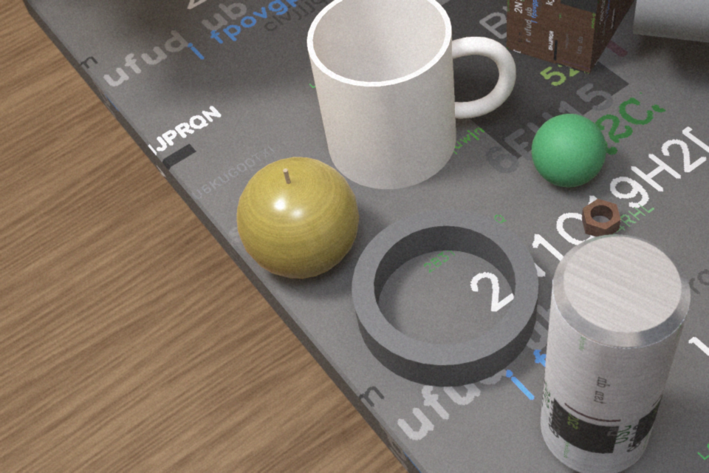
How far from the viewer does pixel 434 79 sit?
1.772 ft

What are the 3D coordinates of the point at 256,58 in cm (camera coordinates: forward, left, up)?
(68.0, 6.8, 12.3)

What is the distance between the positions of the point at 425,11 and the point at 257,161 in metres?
0.143

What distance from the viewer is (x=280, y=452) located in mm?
1507

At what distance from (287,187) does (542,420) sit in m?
0.179

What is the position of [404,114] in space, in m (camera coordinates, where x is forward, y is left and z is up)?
(0.547, -0.028, 0.068)

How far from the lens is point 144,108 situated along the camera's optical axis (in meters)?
0.664

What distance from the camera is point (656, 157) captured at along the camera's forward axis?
0.589 meters

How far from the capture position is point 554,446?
1.554 ft

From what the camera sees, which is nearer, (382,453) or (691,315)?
(691,315)

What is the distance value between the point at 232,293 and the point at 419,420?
3.974 feet

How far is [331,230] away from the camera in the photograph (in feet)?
1.725

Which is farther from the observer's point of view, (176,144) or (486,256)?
(176,144)

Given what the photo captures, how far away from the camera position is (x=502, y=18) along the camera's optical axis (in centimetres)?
67.5

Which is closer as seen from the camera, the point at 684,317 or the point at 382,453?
the point at 684,317

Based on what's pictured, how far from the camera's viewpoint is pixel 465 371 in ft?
1.650

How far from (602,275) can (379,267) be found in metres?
0.173
